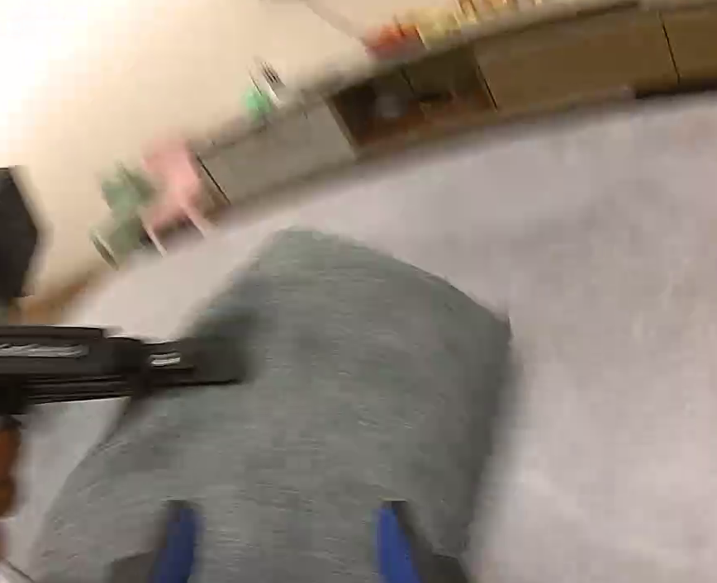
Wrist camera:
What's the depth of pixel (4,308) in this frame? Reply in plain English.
The range from the camera to pixel (4,308) is 168 mm.

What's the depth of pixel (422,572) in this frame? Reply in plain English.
The range from the camera to pixel (422,572) is 82 mm.

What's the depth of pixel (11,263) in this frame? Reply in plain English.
The range from the camera to pixel (11,263) is 171 mm.

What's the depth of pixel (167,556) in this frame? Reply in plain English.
The range from the camera to pixel (167,556) is 82 mm.

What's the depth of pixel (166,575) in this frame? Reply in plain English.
The range from the camera to pixel (166,575) is 78 mm.

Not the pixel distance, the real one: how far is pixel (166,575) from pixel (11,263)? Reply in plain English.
The Euclidean distance from pixel (166,575) to pixel (11,263) measures 155 mm.

